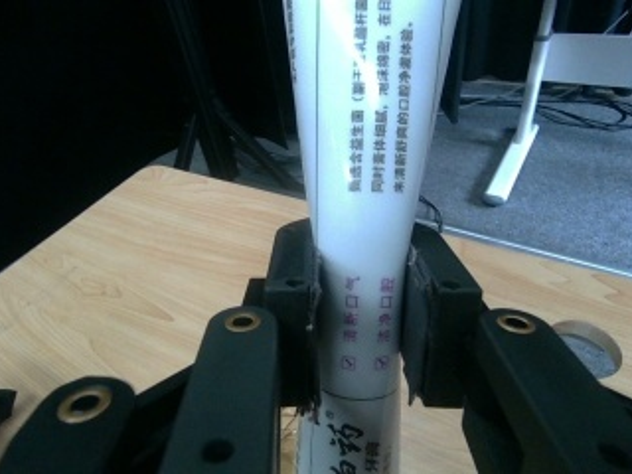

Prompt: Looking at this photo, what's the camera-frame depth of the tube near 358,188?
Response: 8.0 centimetres from the camera.

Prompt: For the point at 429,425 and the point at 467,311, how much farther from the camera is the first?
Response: 21.6 centimetres behind.

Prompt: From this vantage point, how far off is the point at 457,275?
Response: 8.0 centimetres, roughly.

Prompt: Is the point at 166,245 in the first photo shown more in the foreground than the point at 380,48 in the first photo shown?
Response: nope

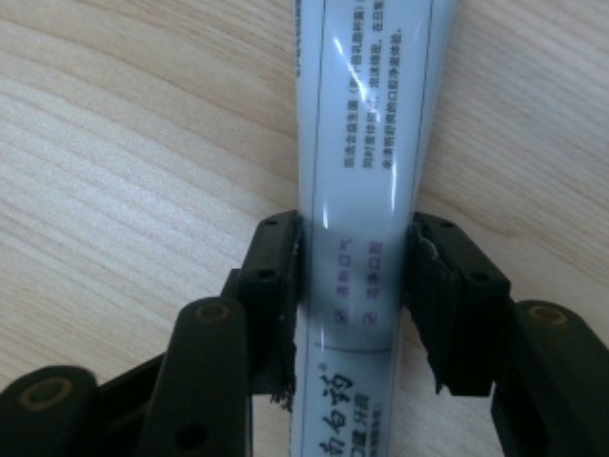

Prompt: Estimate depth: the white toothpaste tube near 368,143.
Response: Roughly 7.9 centimetres.

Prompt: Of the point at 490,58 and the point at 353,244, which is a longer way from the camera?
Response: The point at 490,58 is further.

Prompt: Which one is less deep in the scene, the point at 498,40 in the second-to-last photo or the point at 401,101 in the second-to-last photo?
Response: The nearer one is the point at 401,101 in the second-to-last photo.

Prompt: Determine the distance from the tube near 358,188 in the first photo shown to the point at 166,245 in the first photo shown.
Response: That's roughly 42.3 centimetres.

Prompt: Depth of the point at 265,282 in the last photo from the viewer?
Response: Somewhere near 7.1 centimetres.

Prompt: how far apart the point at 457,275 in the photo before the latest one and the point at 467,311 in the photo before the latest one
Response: They're about 0.7 centimetres apart.

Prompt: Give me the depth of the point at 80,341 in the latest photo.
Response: 13.2 centimetres.

